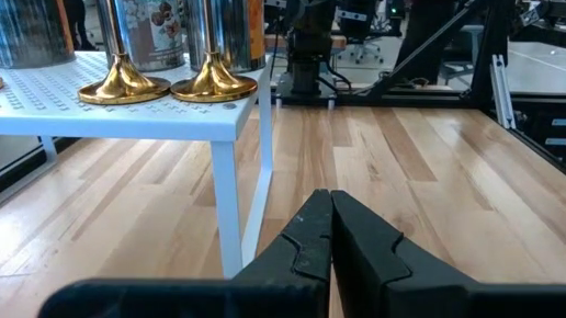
The distance between the camera and the point at column 111, row 106 comes out to 25.7 centimetres.
The distance from the point at column 430, row 233 to the point at column 384, row 104 is 41.4 centimetres.
The image puts the point at column 359, row 261 at a depth of 7.1 centimetres.
From where the picture was taken, the point at column 181, row 235 is about 36.8 centimetres away.
Ranking the point at column 384, row 104 and the point at column 430, row 233 by depth, the farther comes out as the point at column 384, row 104.
